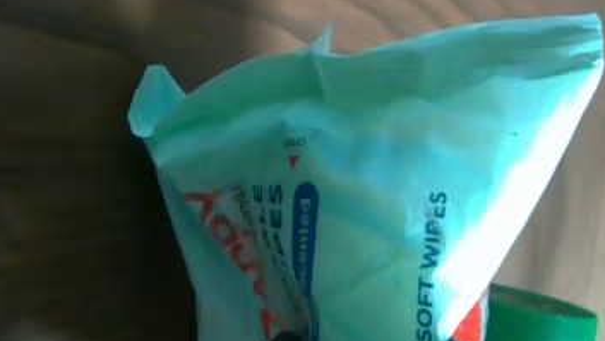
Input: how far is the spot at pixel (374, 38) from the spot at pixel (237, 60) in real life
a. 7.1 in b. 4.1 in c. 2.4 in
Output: c. 2.4 in
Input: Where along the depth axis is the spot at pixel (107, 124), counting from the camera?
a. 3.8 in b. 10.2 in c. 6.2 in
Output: a. 3.8 in
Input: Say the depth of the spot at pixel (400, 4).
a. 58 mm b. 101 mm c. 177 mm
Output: c. 177 mm
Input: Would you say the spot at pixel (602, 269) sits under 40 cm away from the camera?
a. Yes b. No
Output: b. No
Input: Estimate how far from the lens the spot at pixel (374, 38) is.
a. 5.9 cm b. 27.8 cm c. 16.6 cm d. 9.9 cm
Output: c. 16.6 cm
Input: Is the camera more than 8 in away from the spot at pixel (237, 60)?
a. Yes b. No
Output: b. No
